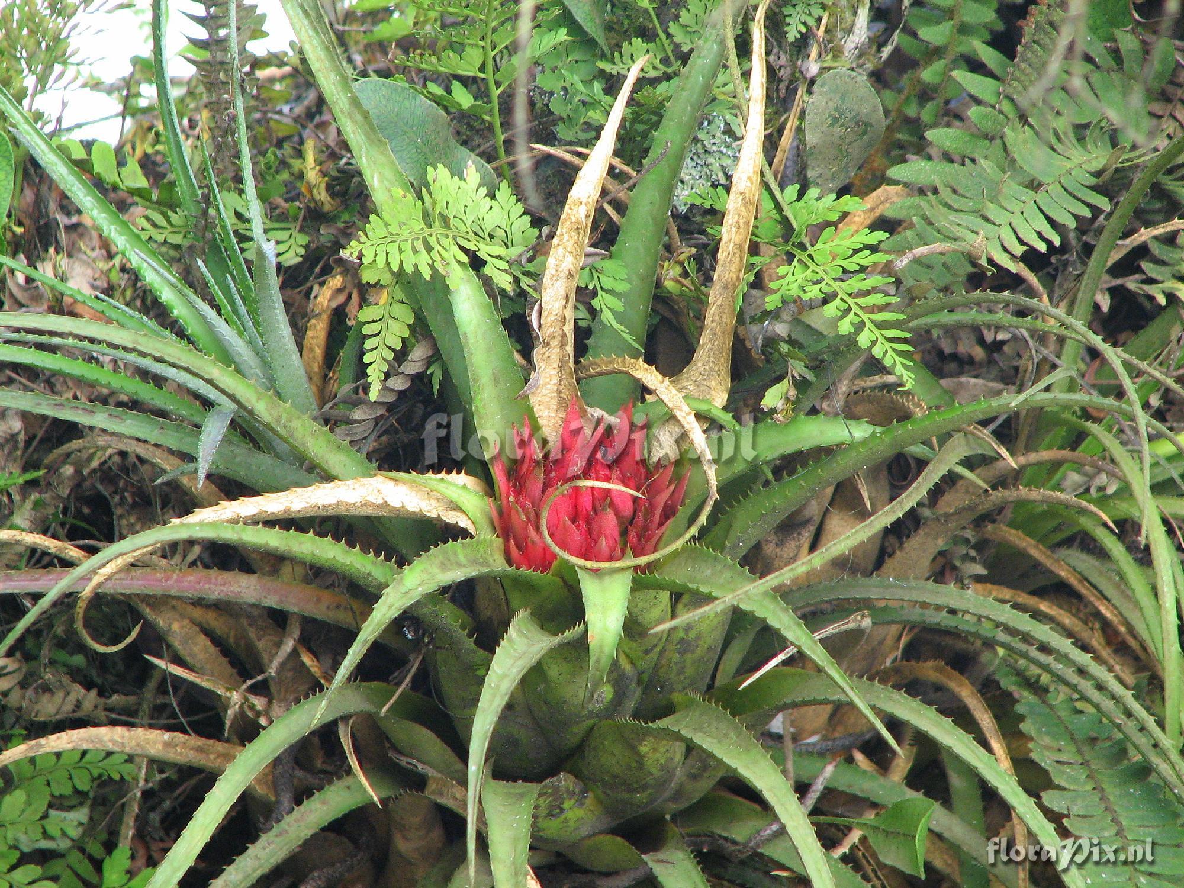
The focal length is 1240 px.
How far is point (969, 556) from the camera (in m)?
0.66
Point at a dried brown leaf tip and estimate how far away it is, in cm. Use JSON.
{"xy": [565, 276], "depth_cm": 53.4}
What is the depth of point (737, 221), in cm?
55.4
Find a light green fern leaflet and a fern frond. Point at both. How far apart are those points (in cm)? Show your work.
Light green fern leaflet: pixel (826, 267), depth ≈ 55.6 cm
Fern frond: pixel (445, 229), depth ≈ 54.6 cm
Gap across the image ≈ 17.1 cm
Depth gap = 55.6 − 54.6 = 1.0 cm
Distance = √(gap across the image² + depth gap²) = √(17.1² + 1.0²) = 17.1 cm
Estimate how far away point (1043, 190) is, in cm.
62.0
